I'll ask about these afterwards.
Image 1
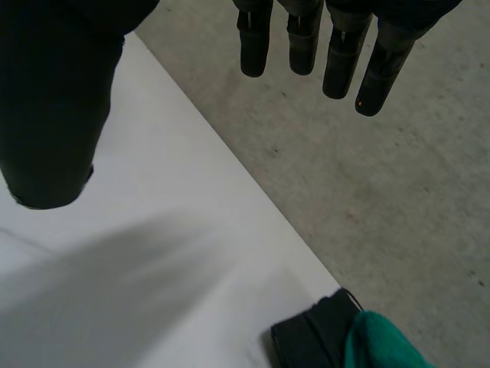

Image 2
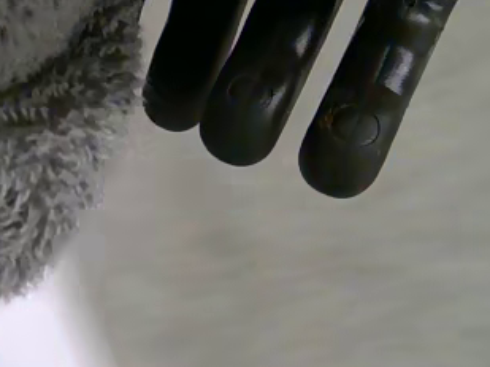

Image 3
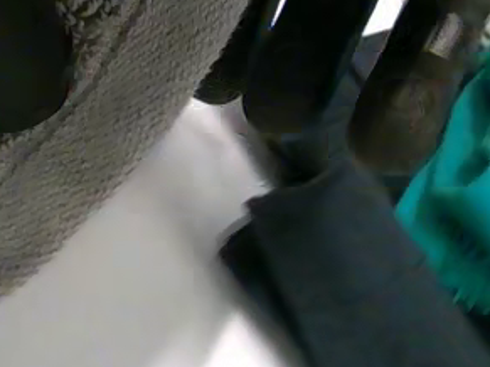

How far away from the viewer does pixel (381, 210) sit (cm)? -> 16.9
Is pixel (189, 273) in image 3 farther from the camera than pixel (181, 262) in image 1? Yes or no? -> no
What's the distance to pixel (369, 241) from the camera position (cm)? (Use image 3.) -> 16.9
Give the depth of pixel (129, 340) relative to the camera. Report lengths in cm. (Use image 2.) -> 60.2
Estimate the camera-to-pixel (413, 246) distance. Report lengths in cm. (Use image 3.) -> 17.2
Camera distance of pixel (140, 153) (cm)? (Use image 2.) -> 57.9
